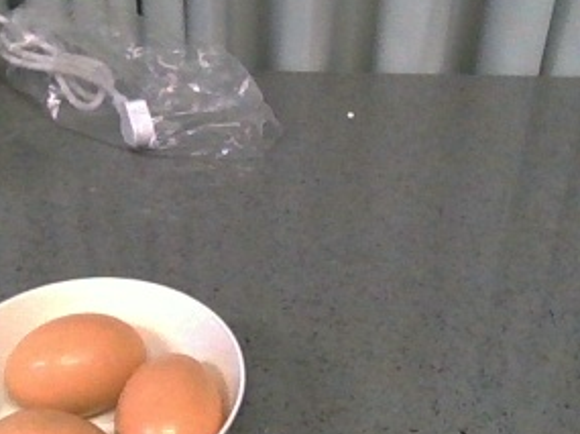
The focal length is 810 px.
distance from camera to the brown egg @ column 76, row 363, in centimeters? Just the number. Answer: 32.4
